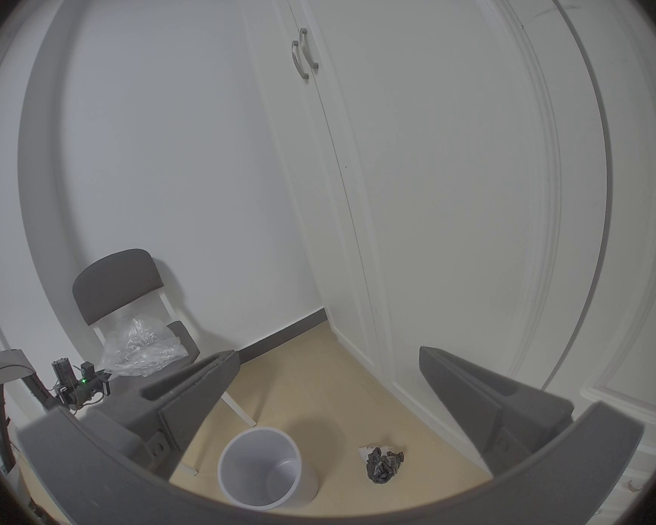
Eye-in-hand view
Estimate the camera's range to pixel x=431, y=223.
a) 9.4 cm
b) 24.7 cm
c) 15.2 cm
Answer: b
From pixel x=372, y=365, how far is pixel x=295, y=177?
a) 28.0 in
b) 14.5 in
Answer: a
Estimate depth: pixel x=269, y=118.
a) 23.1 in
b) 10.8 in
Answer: a
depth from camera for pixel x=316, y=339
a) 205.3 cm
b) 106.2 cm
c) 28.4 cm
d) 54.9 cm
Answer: b
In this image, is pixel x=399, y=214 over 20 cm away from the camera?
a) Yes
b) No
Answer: a
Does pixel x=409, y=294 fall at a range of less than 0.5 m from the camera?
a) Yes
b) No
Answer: a
